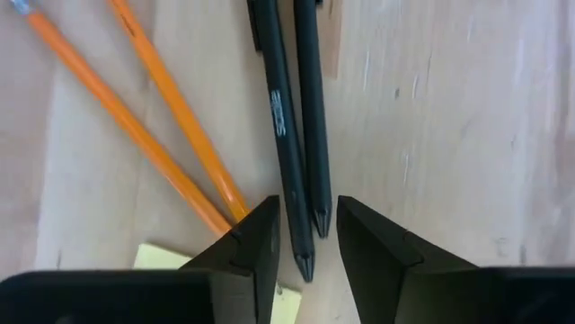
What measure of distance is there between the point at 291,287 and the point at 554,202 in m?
0.123

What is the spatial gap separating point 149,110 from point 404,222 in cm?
12.8

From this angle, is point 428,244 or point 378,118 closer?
point 428,244

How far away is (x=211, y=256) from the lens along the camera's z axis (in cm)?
6.3

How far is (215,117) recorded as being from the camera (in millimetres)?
135

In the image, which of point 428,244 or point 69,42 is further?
point 69,42

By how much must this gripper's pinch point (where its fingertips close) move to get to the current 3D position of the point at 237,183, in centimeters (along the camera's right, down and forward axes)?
(-3.3, -0.9, 2.4)

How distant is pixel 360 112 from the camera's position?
0.133 m

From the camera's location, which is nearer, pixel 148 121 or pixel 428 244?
pixel 428 244

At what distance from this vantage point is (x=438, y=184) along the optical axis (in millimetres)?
131

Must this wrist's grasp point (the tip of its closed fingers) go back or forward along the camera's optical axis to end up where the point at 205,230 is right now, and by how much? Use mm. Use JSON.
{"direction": "forward", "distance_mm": 24}

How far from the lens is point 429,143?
0.432 feet

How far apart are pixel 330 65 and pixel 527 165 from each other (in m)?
0.099

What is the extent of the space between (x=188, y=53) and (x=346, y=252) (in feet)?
0.365

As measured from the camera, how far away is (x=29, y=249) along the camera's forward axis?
136mm

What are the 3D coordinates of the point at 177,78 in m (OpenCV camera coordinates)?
(-0.051, -0.039, 0.136)

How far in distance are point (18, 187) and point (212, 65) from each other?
0.108 meters

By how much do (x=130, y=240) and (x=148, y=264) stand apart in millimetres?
14

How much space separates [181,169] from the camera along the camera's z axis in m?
0.135

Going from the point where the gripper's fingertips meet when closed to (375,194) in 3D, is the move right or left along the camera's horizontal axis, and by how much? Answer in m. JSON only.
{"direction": "right", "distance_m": 0.029}

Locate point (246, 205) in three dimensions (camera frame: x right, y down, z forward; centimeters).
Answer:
(-1.8, 2.0, 13.3)

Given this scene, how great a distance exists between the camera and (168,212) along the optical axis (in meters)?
0.134

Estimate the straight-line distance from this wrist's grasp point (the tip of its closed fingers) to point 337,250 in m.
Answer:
0.033

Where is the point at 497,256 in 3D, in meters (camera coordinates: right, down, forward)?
(0.094, 0.042, 0.129)

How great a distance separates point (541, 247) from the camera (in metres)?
0.129
